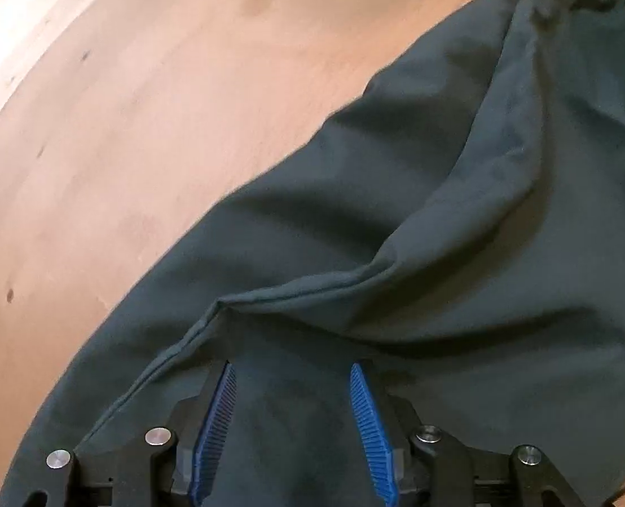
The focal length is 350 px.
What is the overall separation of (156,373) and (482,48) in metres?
0.251

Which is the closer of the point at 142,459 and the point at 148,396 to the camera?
the point at 142,459

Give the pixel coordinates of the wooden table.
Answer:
[130,133]

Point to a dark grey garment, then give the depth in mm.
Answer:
[496,212], 141 mm

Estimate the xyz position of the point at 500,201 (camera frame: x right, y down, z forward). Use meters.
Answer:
(0.086, -0.025, 0.141)

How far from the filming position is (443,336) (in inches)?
5.41

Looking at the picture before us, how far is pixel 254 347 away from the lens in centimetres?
14.4

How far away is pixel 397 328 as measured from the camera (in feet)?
0.456

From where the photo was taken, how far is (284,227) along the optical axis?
153 millimetres

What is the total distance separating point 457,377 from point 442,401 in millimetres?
13

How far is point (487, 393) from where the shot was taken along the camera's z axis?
0.130 metres

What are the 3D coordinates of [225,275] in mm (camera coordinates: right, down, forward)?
(-38, 9, 147)

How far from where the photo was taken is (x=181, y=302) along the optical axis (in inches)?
5.70

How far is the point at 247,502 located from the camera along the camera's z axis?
0.125 metres

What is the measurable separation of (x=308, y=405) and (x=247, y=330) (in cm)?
4.2

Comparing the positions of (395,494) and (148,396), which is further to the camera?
(148,396)

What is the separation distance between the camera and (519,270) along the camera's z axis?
14.0 cm

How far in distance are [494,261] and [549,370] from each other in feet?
0.194
